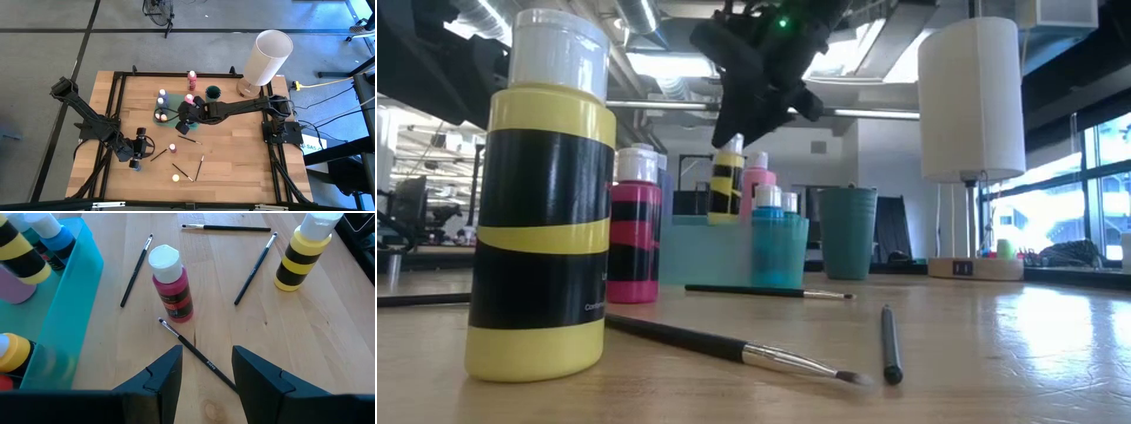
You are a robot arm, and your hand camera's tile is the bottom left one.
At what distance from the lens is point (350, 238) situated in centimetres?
26.7

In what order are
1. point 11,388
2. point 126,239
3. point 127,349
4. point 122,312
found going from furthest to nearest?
point 126,239 → point 122,312 → point 127,349 → point 11,388

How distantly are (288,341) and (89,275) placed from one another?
0.27 meters

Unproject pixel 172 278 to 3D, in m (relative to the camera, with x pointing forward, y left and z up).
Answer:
(0.169, 0.015, 0.037)

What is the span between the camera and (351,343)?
207 mm

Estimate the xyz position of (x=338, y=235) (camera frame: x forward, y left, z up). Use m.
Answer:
(0.279, -0.222, 0.127)

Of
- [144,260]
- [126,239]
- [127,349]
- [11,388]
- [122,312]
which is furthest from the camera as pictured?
[126,239]

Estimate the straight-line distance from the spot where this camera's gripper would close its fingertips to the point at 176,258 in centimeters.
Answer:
8.9

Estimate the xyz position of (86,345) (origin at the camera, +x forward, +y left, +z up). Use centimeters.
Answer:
(24.2, 13.2, -3.3)

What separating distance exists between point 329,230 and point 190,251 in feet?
0.59

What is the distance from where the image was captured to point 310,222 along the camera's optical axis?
16.6 centimetres

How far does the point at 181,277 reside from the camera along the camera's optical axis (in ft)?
0.57

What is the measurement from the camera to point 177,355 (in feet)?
0.29

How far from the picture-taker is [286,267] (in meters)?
0.21

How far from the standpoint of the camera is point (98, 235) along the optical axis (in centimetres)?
33.7

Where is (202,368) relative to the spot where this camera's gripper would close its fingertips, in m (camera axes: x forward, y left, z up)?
(0.104, -0.005, -0.035)

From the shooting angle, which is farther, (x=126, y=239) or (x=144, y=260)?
(x=126, y=239)

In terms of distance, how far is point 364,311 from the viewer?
0.727ft

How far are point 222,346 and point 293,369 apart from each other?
79 mm

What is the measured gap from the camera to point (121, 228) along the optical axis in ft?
1.11

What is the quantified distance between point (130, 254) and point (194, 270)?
4.40 inches

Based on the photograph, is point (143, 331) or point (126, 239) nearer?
point (143, 331)

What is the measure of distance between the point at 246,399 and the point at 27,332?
0.31 meters

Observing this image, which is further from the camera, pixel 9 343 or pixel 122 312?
pixel 122 312

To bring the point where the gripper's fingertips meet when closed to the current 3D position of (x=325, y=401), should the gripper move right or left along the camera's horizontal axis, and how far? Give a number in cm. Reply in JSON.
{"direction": "right", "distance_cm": 2.0}

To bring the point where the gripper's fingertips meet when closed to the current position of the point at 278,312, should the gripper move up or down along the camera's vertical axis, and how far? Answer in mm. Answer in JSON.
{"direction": "up", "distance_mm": 28}

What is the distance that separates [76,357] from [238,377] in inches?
8.41
